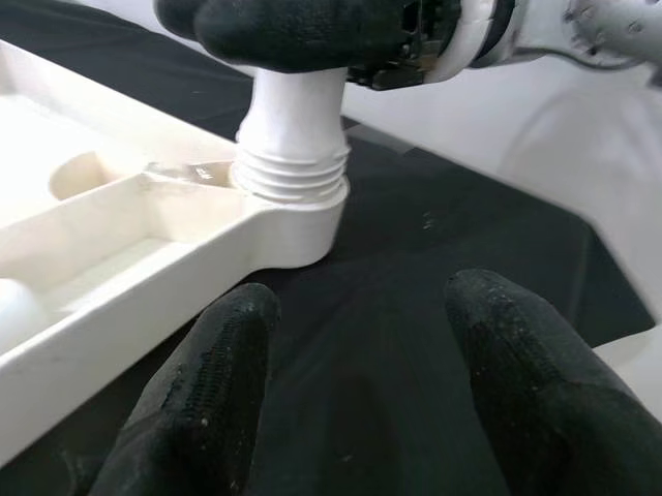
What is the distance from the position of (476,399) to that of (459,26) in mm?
158

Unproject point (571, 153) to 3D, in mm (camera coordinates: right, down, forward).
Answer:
(205, -82, 366)

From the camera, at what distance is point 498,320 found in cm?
7.6

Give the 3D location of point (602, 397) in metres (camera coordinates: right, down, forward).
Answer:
(0.036, 0.021, 0.057)

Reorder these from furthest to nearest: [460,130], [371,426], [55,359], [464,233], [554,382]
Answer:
[460,130], [464,233], [371,426], [55,359], [554,382]

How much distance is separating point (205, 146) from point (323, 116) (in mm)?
84

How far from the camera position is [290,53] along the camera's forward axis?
0.444ft

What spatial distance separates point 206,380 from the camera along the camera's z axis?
0.212 feet

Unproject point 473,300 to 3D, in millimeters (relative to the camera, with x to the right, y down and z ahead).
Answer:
(28, 11, 87)

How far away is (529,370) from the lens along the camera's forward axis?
0.216ft

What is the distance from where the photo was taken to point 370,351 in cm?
20.3

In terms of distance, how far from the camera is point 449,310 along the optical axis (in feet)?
0.320

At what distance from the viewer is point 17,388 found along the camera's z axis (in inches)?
4.72

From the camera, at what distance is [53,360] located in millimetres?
127

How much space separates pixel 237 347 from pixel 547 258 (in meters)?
0.281

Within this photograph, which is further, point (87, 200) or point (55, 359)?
point (87, 200)

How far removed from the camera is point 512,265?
11.17 inches

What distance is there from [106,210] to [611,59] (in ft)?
0.868

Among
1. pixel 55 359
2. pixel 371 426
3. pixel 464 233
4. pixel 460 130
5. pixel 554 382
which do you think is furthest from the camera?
pixel 460 130

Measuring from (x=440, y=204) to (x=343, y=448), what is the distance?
8.56 inches

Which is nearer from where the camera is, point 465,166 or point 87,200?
point 87,200

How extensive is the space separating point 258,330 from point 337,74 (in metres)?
0.130

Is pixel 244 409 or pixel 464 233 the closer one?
pixel 244 409
